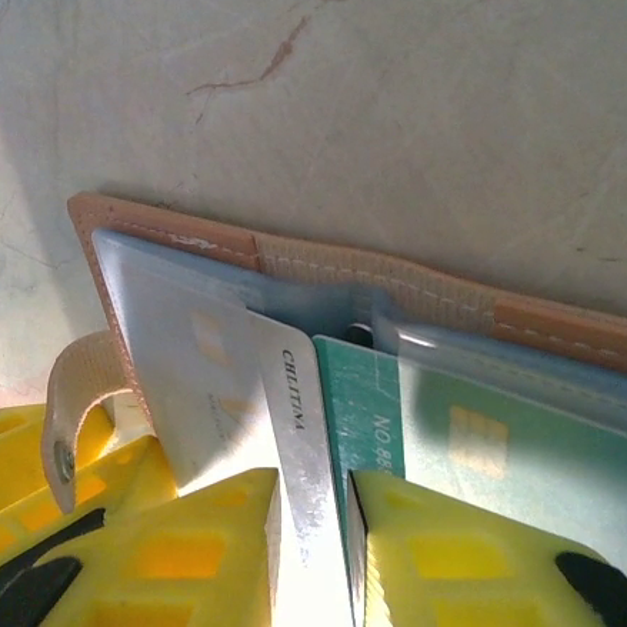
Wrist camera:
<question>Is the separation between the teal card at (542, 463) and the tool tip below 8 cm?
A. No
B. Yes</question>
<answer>B</answer>
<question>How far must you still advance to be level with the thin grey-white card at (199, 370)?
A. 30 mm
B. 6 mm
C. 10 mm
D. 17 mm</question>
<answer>A</answer>
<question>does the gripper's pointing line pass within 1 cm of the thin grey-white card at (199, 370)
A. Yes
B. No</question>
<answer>B</answer>
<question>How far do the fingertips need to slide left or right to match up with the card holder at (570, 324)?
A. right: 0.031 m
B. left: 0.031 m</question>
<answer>A</answer>
